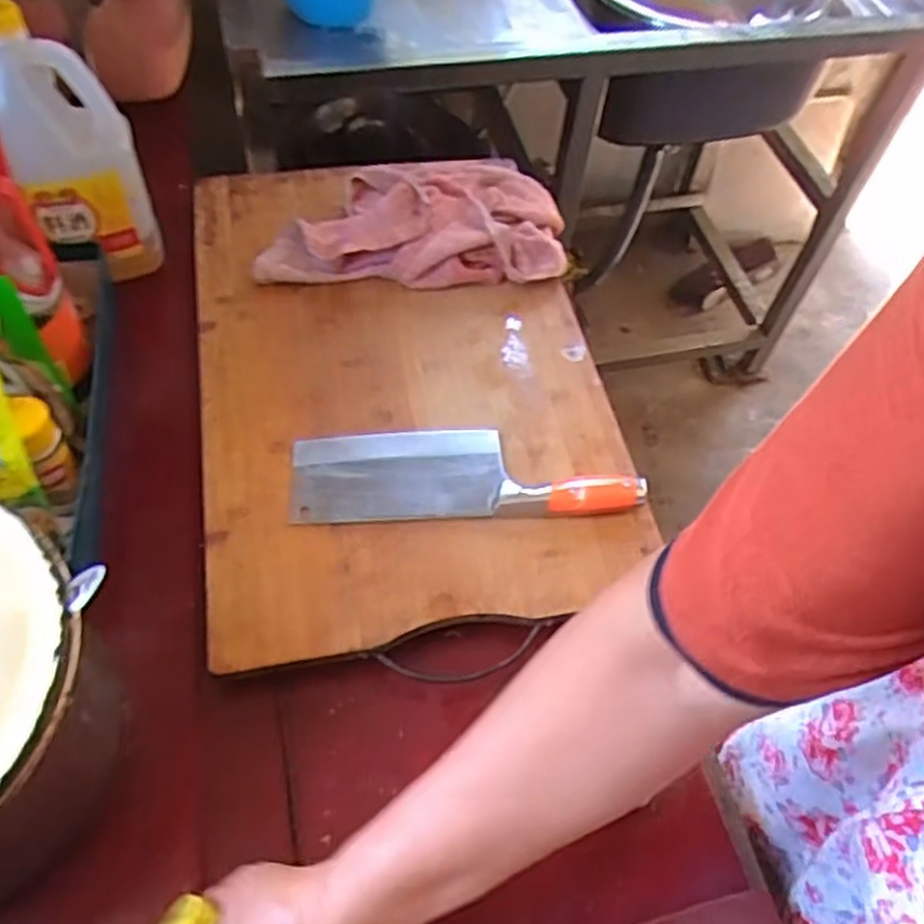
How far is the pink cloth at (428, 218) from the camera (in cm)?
81.3
